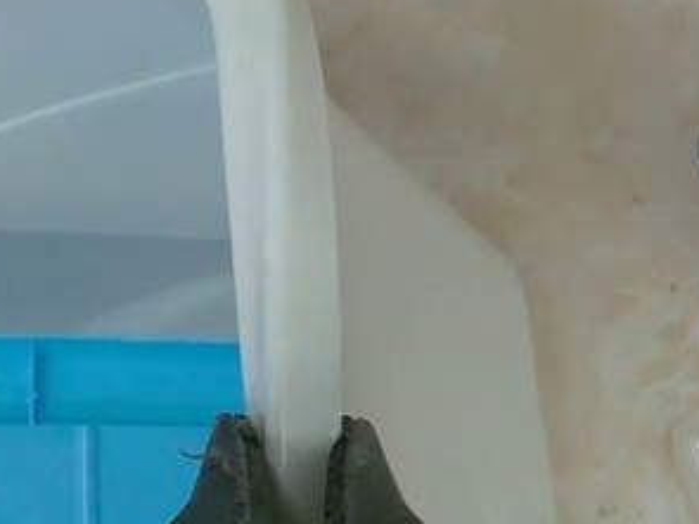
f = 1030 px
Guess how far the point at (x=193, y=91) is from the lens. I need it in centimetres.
Around 22.8 centimetres
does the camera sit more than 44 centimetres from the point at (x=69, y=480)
No
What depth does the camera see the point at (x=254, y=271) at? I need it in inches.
Around 5.3 inches
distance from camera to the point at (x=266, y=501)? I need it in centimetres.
Around 10.8 centimetres
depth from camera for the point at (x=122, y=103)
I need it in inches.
Around 9.2 inches
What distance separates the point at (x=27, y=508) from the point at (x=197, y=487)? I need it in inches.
Around 4.7 inches
